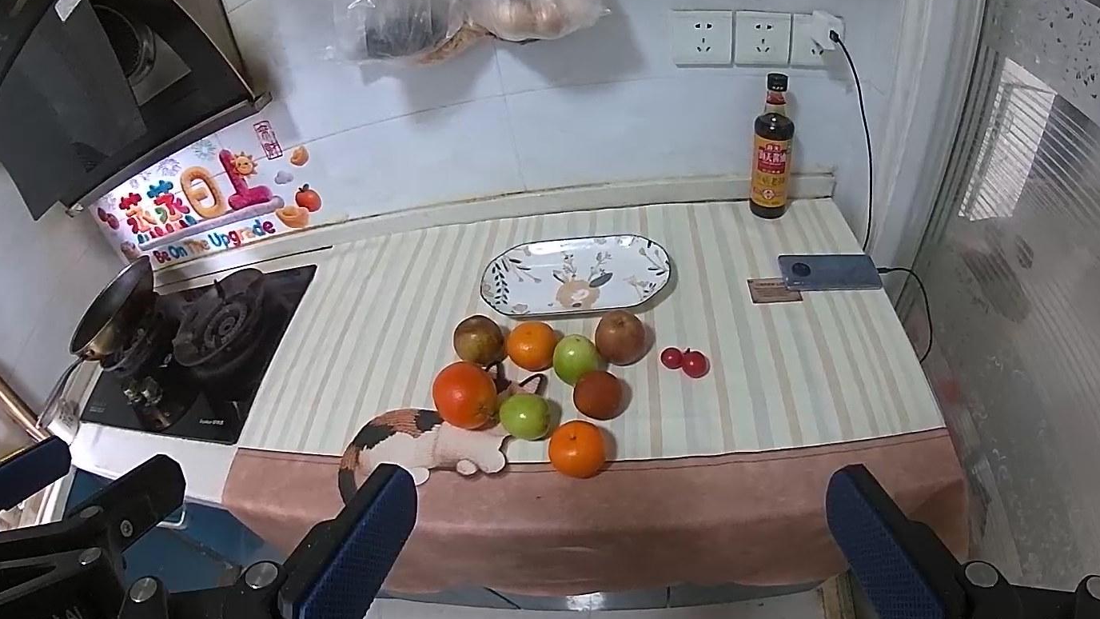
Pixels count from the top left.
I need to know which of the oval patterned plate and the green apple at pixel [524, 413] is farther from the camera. the oval patterned plate
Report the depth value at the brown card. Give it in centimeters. 68.9 cm
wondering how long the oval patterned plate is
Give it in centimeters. 28.1 cm
